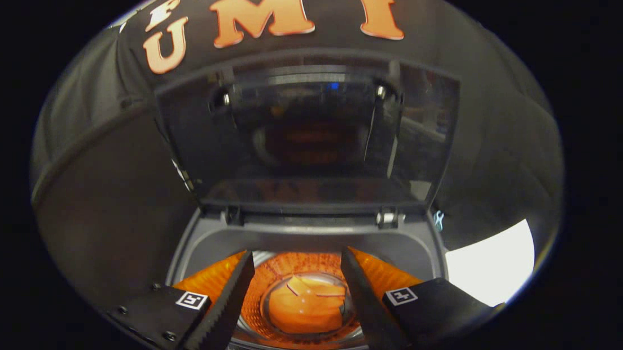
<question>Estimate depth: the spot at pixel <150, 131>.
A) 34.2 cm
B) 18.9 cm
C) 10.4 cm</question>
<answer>B)</answer>
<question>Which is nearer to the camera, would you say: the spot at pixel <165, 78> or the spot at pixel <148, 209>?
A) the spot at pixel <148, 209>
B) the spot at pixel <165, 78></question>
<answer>A)</answer>
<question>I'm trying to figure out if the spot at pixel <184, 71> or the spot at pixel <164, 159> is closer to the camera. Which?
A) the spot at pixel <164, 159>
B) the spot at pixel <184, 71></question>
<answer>A)</answer>
